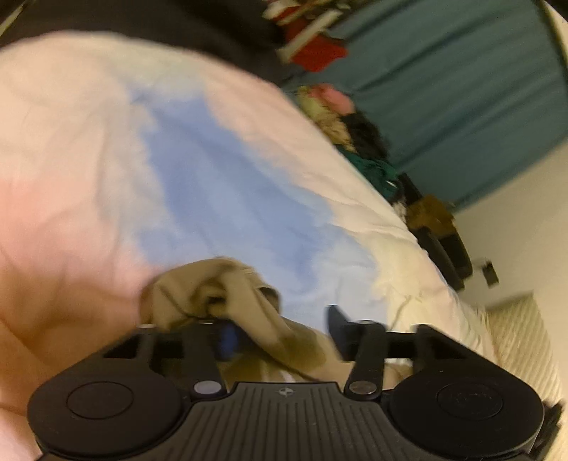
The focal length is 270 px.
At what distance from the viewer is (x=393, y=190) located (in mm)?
1182

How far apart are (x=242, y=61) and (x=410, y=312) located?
21.72 inches

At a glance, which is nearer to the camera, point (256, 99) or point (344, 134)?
point (256, 99)

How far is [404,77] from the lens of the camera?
1144 millimetres

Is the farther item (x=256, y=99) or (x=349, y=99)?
(x=349, y=99)

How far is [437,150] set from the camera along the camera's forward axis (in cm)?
147.7

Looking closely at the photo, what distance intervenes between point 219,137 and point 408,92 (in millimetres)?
1439

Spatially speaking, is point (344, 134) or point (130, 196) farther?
point (344, 134)

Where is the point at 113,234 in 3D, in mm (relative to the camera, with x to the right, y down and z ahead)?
(-108, -8, 141)

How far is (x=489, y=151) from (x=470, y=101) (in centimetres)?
43.7

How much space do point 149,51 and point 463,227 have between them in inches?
85.27

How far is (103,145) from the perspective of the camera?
15.8 cm

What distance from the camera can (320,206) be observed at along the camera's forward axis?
1.200 ft

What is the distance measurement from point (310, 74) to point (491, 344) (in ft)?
5.607

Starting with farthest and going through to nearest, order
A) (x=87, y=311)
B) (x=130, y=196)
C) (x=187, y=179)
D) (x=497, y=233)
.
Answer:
(x=497, y=233)
(x=187, y=179)
(x=130, y=196)
(x=87, y=311)

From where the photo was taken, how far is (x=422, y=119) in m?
1.331

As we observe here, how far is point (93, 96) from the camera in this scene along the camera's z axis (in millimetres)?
161

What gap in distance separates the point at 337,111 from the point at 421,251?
863mm

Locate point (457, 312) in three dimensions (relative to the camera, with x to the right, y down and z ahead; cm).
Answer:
(56.9, 21.5, 73.1)

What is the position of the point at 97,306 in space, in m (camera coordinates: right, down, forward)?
(-0.103, 0.032, 0.116)

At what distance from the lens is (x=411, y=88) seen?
1193 millimetres

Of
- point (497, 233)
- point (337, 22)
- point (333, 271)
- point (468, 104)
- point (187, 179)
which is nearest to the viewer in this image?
point (187, 179)

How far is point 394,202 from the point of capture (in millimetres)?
1269
